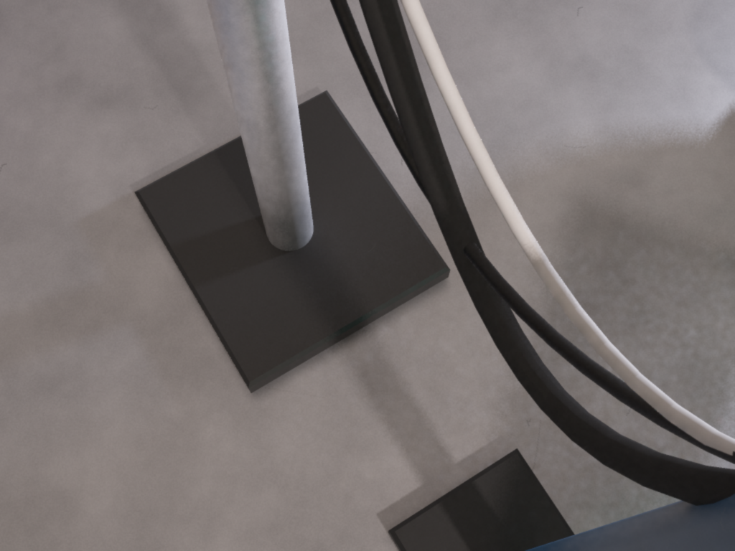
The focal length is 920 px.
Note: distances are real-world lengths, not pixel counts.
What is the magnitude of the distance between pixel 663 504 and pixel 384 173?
21.4 cm

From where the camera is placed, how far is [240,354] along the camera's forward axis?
0.44 meters

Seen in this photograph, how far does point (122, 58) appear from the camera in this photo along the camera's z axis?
1.698 ft

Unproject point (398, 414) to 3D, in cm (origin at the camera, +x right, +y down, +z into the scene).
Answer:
(1.5, 6.8, 45.0)

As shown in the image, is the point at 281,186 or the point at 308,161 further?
the point at 308,161

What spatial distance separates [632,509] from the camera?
1.428 ft

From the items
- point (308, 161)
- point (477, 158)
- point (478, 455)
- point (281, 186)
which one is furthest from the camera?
point (308, 161)

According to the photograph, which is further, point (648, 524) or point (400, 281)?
point (400, 281)

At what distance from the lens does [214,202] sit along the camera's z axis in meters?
0.47

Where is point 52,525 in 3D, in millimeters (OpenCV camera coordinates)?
(-148, 118, 431)

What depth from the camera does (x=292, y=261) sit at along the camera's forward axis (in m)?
0.46

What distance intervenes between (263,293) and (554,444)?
0.526 feet

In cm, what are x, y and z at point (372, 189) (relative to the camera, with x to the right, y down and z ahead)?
(0.2, -4.4, 47.4)

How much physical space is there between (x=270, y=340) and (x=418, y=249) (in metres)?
0.09

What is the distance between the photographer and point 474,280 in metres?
0.22

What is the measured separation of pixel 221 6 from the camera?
0.904ft

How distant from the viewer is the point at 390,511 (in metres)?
0.43

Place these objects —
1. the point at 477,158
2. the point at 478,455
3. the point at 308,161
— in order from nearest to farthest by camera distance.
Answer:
the point at 477,158 < the point at 478,455 < the point at 308,161

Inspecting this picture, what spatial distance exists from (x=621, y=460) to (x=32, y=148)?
0.40 metres

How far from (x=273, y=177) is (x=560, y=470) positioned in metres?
0.20

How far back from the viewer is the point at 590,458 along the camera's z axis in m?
0.44

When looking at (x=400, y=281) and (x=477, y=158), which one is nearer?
(x=477, y=158)

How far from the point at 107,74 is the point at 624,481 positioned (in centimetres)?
35.0
